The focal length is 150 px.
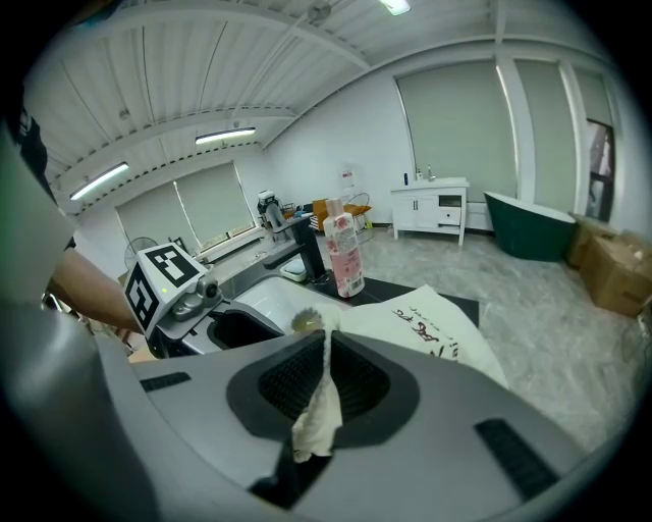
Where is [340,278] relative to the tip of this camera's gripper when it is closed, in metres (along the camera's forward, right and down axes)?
(0.220, 0.035, -0.008)

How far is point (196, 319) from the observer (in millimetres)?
128

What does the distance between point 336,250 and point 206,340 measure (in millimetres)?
245

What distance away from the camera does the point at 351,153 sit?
250.5 centimetres

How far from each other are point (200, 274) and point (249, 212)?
4.948m

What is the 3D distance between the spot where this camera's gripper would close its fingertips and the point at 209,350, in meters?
0.110

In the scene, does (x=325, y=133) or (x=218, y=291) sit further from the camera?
(x=325, y=133)

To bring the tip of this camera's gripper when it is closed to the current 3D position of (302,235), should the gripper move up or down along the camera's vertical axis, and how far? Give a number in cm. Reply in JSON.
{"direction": "up", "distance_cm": 11.1}

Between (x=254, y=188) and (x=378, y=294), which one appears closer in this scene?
(x=378, y=294)

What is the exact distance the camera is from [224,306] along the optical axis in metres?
0.177

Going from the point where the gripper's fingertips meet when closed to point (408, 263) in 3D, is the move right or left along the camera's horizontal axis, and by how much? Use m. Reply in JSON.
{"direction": "right", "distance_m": 0.921}

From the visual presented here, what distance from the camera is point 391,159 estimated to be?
6.960 feet

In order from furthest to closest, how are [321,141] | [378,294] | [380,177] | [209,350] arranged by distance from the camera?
[321,141] > [380,177] > [378,294] > [209,350]

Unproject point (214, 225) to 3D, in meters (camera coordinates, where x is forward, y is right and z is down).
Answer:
(3.701, -3.173, -0.903)

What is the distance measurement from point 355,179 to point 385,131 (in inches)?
39.77

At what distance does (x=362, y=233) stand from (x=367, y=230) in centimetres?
15.3

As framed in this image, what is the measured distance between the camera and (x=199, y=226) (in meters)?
3.408

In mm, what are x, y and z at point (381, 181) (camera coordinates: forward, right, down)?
(2425, 927, -1315)

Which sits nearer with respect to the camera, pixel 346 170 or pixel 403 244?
pixel 403 244

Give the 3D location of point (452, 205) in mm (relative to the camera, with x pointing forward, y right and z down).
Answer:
(1503, 1506, -635)

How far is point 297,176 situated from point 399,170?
8.518 feet

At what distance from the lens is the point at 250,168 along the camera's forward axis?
12.990 feet

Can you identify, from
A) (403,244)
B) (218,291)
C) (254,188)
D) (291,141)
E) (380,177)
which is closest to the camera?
(218,291)

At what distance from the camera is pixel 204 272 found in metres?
0.166

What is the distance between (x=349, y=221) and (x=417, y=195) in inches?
77.65

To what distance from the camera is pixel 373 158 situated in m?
2.303

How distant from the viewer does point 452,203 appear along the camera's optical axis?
1.493 meters
